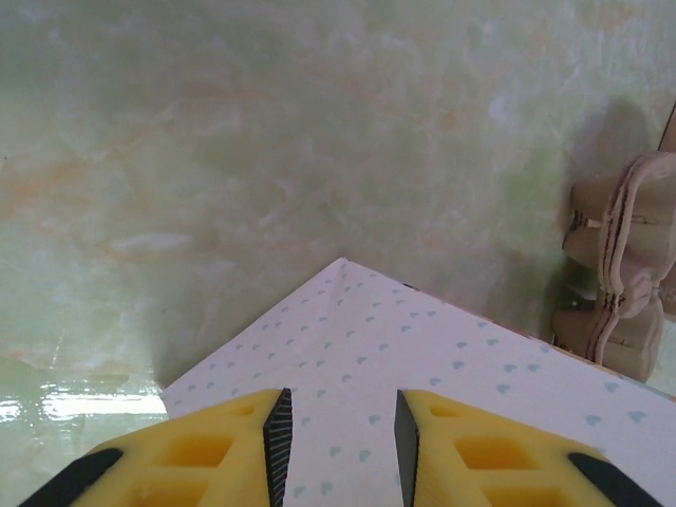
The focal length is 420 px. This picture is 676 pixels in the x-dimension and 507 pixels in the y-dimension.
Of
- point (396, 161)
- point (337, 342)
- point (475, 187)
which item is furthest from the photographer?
point (475, 187)

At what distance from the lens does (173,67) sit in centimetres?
16.4

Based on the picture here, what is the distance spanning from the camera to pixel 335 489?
0.427ft

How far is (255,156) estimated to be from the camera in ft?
0.62

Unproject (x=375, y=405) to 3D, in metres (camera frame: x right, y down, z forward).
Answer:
(0.013, 0.054, 0.149)

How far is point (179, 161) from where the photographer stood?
0.17 m

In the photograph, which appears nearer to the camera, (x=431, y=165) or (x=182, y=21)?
(x=182, y=21)

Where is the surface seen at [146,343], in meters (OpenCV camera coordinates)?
(-0.085, 0.040, 0.183)

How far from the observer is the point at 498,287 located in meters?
0.31

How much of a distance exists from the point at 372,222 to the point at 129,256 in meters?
0.12

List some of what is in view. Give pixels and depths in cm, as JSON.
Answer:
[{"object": "carrier", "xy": [617, 263], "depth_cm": 28.7}]

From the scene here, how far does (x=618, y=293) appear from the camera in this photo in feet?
0.99

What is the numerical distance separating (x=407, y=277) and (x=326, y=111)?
11.1 centimetres

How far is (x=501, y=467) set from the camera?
0.221ft

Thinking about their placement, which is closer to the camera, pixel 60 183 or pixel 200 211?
pixel 60 183

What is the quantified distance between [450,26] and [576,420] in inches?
8.11

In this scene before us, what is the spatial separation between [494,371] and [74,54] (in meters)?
0.19

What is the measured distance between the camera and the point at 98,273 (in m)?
0.17
